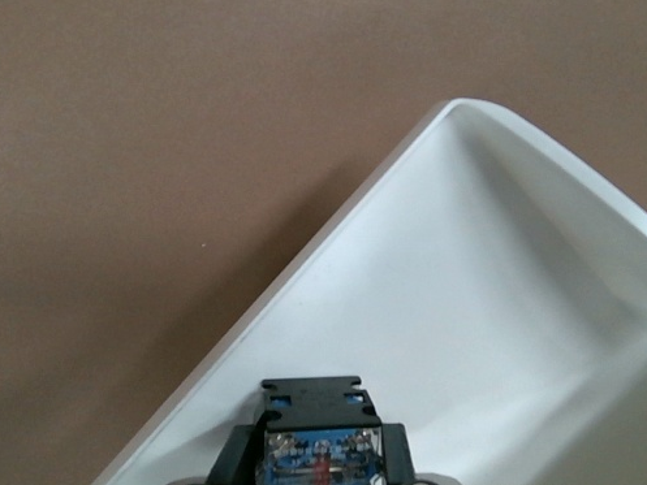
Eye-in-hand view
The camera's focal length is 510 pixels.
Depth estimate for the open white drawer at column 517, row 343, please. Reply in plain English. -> The distance from the camera to the open white drawer at column 517, row 343 is 17.6 cm.
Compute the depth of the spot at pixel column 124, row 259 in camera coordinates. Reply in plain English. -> From where the picture was taken, the spot at pixel column 124, row 259 is about 22.6 cm away.
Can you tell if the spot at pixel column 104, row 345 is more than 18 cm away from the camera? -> Yes
